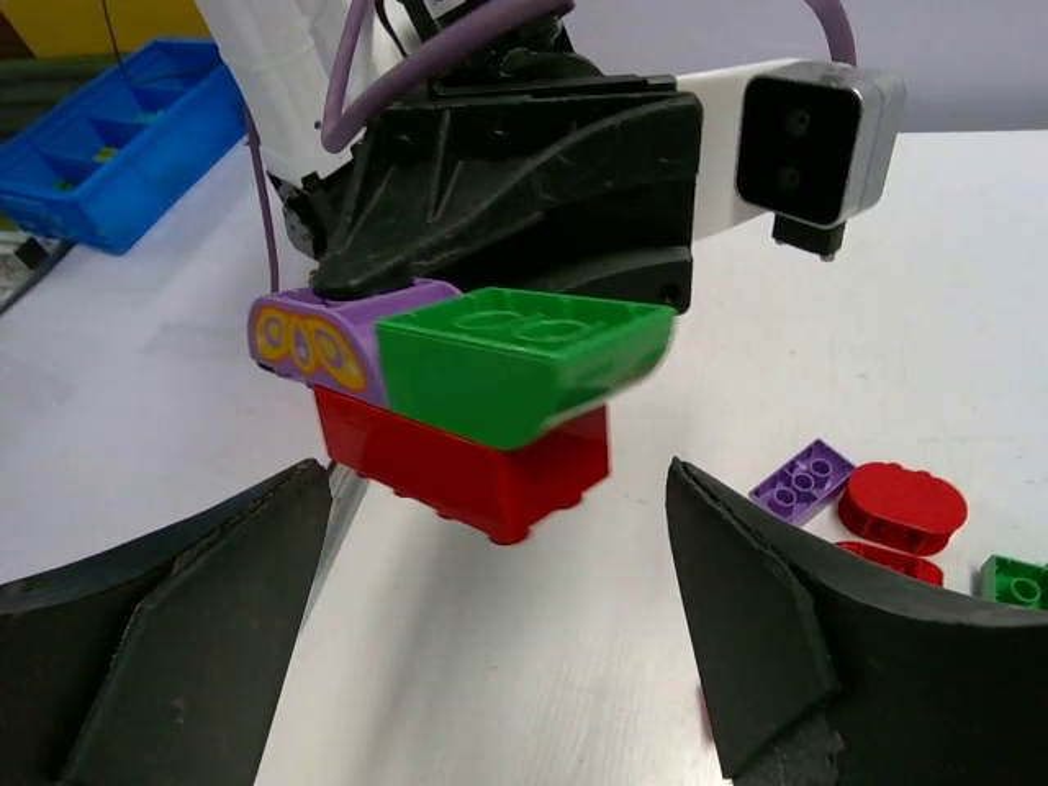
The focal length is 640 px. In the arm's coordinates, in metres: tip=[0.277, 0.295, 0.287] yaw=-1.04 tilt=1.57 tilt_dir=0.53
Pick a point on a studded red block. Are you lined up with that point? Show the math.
Studded red block: at (482, 487)
Where the gripper would land if lowered vertically: (497, 474)
Offset right in the picture ≈ 0.002 m
Offset up in the picture ≈ -0.018 m
Picture right, in the arm's axes = (cos(yaw), sin(yaw)) = (cos(-1.04), sin(-1.04)) = (0.506, -0.862)
Picture up, in the arm's axes = (-sin(yaw), cos(yaw)) = (0.862, 0.506)
Move = offset right × picture right + offset up × picture up = 0.002 × (0.506, -0.862) + (-0.018) × (0.862, 0.506) = (-0.015, -0.011) m
Goal = tip + move = (0.277, 0.295) + (-0.015, -0.011) = (0.262, 0.284) m
Distance to move = √((-0.015)² + (-0.011)²) = 0.019 m
Lined up (within 0.02 m)? 0.019 < 0.02, so yes
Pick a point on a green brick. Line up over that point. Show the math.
Green brick: at (493, 367)
Where the gripper would land if lowered vertically: (497, 474)
Offset right in the picture ≈ 0.009 m
Offset up in the picture ≈ -0.011 m, after correcting for the viewing angle (in raw pixels, the point is above the landing spot)
Picture right, in the arm's axes = (cos(yaw), sin(yaw)) = (cos(-1.04), sin(-1.04)) = (0.506, -0.862)
Picture up, in the arm's axes = (-sin(yaw), cos(yaw)) = (0.862, 0.506)
Move = offset right × picture right + offset up × picture up = 0.009 × (0.506, -0.862) + (-0.011) × (0.862, 0.506) = (-0.005, -0.013) m
Goal = tip + move = (0.277, 0.295) + (-0.005, -0.013) = (0.272, 0.282) m
Distance to move = √((-0.005)² + (-0.013)²) = 0.014 m
Lined up before moving (within 0.02 m)? 0.014 < 0.02, so yes
